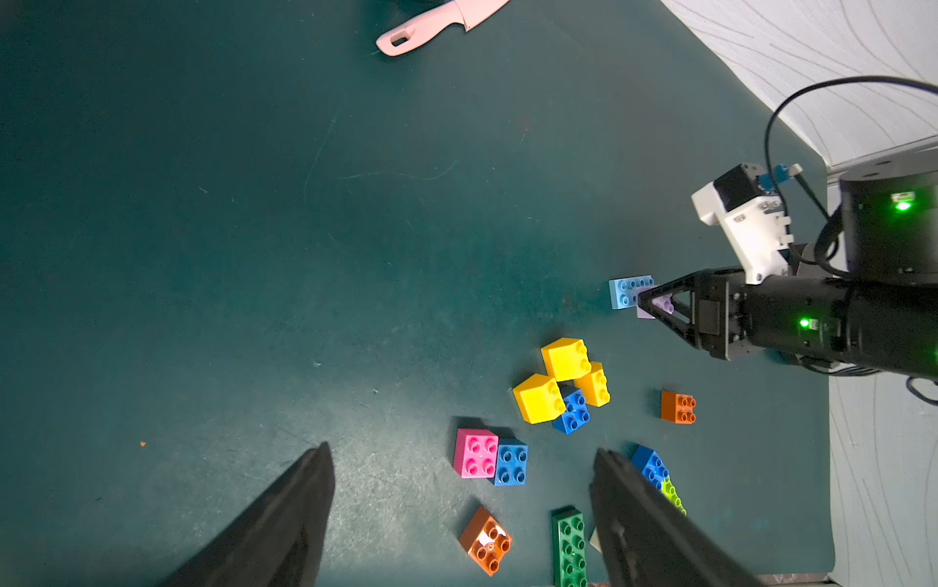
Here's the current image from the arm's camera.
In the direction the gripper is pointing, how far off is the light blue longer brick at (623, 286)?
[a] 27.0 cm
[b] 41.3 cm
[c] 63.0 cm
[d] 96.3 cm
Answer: [a]
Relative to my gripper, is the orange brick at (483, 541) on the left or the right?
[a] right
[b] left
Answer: [a]
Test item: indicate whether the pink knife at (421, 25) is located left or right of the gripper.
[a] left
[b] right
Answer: [a]
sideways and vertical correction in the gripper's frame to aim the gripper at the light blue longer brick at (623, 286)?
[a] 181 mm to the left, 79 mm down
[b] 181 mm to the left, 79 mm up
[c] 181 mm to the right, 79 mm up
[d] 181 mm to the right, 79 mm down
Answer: [d]
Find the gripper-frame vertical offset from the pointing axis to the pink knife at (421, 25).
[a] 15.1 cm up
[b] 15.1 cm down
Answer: [a]
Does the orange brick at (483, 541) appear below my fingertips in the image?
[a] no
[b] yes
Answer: [b]
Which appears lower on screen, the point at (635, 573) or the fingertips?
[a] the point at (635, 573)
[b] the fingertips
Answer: [a]
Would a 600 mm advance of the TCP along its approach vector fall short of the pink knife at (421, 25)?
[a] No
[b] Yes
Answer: [a]
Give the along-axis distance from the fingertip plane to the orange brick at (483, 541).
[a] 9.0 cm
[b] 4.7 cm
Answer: [a]
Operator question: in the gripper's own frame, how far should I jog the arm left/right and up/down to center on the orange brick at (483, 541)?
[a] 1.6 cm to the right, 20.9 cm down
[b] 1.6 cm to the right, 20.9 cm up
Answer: [a]
